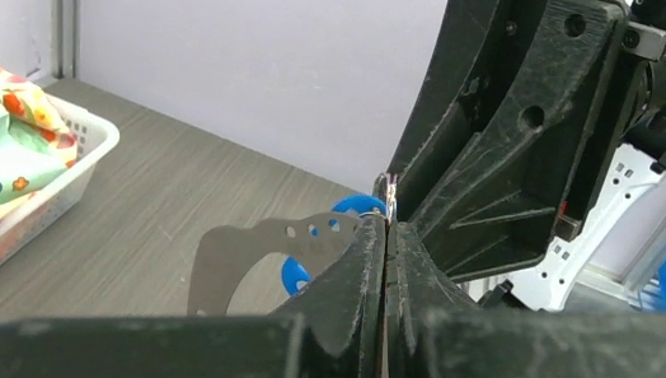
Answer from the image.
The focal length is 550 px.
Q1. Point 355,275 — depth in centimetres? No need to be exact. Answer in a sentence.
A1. Seen from the camera, point 355,275 lies at a depth of 10cm.

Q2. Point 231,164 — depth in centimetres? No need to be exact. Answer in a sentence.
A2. Seen from the camera, point 231,164 lies at a depth of 88cm.

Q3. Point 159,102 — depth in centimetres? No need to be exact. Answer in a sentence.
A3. Seen from the camera, point 159,102 lies at a depth of 96cm.

